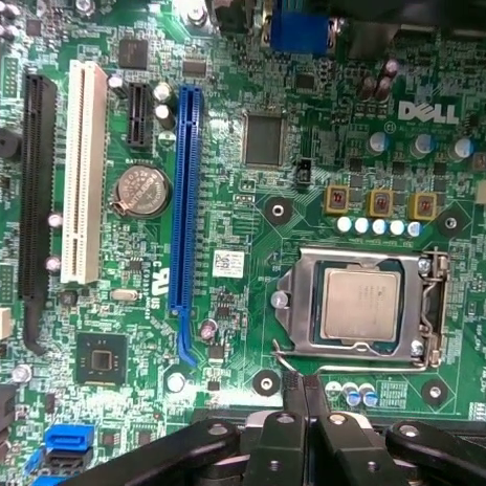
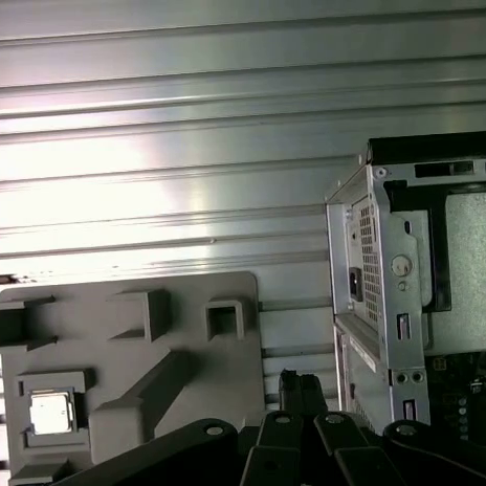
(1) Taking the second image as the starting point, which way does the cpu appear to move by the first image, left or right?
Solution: right
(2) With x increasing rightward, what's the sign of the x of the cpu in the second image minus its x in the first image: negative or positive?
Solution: negative
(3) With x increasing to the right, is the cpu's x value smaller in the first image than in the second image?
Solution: no
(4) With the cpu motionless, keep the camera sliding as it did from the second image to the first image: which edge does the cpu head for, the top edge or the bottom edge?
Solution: the top edge
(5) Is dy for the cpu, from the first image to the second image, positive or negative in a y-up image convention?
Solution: negative
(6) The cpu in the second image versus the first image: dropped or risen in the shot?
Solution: dropped
